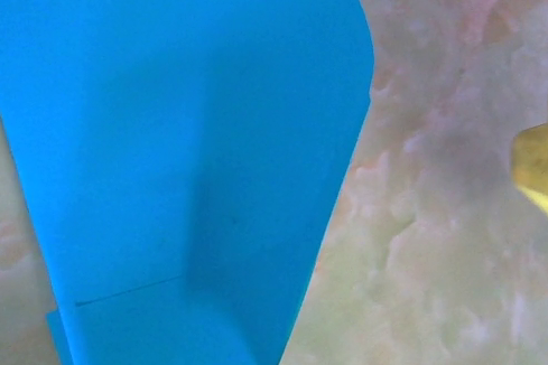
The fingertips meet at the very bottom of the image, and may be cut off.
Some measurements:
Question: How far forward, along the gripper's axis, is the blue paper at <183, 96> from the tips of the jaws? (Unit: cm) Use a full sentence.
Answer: The forward distance from the fingertips along the gripper's pointing direction to the blue paper at <183, 96> is 5.3 cm.

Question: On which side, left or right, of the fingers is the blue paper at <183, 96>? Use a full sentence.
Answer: For alignment with the blue paper at <183, 96>, the direction of travel is left.

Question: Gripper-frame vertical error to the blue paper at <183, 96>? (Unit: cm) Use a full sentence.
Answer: The up/down move of the end effector in its own frame that lines it up with the blue paper at <183, 96> is 4.5 cm up.

